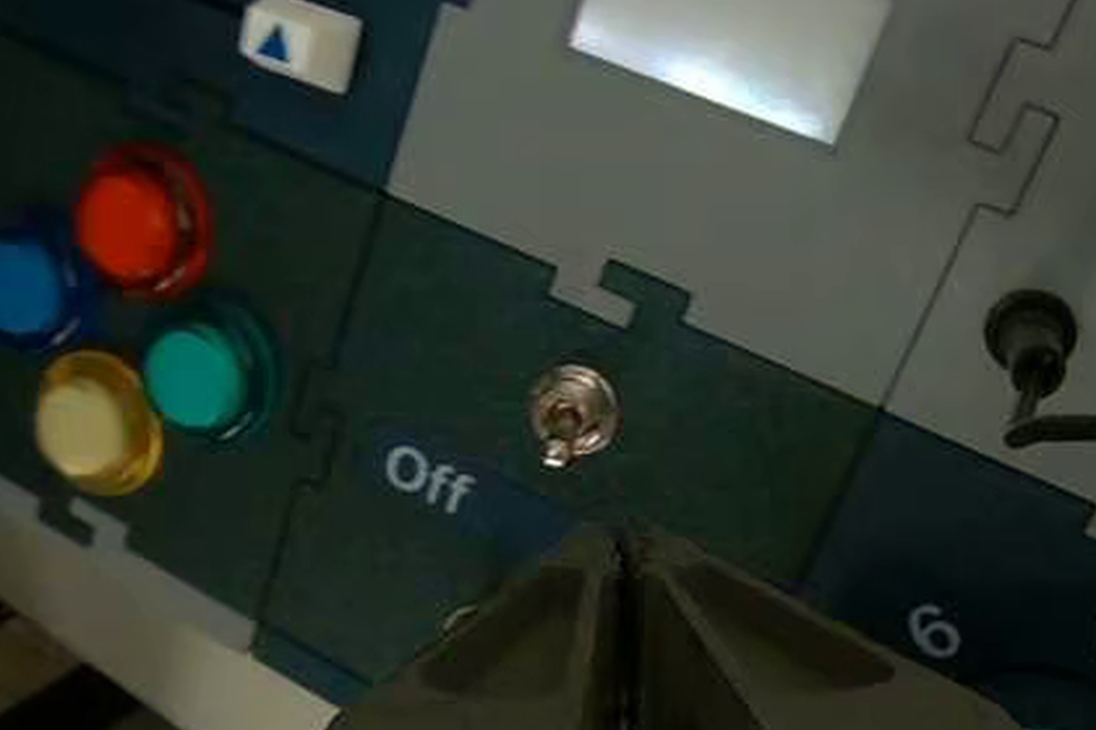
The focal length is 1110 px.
> For a two-finger grasp, how wide is the switch in cm? Say it as you would aloud.
Two centimetres
